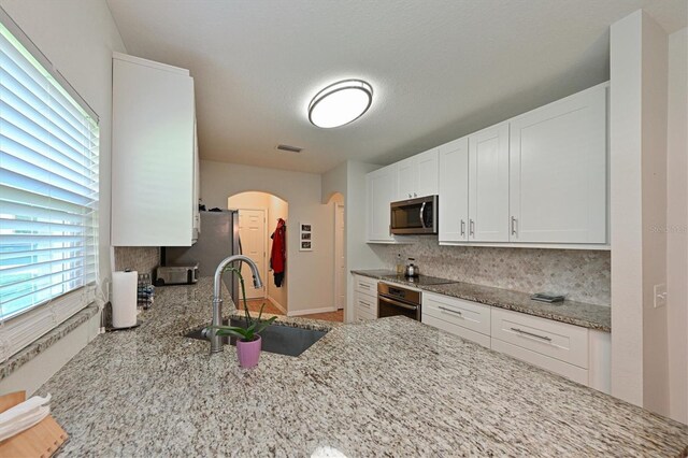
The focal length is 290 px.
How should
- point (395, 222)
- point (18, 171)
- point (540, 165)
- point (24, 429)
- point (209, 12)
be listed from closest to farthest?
point (24, 429) → point (18, 171) → point (209, 12) → point (540, 165) → point (395, 222)

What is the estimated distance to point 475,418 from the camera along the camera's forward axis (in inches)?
27.7

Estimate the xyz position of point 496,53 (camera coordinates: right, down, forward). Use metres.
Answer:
(0.89, -1.03, 1.69)

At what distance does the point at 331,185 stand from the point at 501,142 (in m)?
2.70

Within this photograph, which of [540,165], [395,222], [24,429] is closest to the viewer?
[24,429]

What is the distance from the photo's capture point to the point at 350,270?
13.4 feet

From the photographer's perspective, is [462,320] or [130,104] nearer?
[130,104]

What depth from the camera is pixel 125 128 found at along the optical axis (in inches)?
58.2

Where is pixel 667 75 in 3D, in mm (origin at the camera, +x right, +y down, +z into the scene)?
(1737, -824, 1553)

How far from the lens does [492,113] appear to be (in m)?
2.48

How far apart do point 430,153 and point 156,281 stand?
3014mm

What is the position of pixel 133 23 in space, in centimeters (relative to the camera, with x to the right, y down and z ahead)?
(-108, -106, 149)

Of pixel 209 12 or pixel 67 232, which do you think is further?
pixel 209 12

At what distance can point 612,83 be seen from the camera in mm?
1495

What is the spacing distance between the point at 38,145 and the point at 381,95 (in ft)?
6.48

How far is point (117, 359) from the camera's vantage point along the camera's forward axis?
1.02 metres

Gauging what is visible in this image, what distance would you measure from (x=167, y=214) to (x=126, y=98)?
0.62 meters

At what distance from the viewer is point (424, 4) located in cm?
136

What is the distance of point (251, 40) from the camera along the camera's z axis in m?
1.62

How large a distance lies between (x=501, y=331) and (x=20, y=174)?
256 cm

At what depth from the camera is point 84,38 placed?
3.69 ft

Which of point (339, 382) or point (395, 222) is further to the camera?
point (395, 222)

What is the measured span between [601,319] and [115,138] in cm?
282
